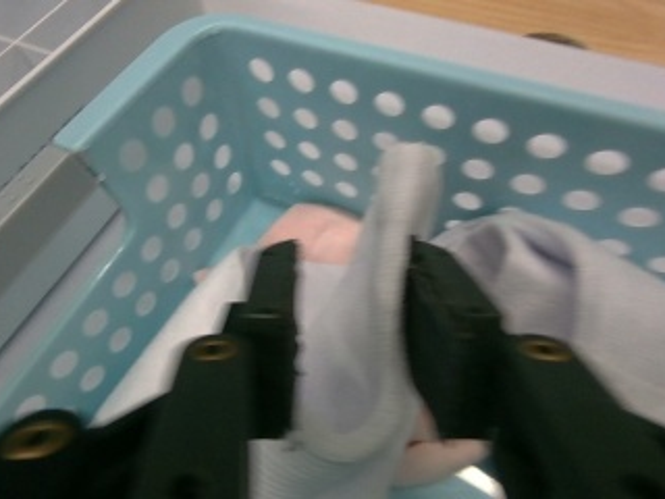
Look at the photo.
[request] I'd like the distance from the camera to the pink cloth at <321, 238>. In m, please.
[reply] approx. 0.178 m
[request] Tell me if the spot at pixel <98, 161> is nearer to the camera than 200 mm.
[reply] yes
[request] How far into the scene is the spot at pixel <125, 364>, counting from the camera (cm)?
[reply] approx. 15.9 cm
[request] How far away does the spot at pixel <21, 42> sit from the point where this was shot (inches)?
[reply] approx. 7.4 in
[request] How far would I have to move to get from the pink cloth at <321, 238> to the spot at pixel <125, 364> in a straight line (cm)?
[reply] approx. 8.6 cm
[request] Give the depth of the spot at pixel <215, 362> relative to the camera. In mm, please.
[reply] approx. 67 mm
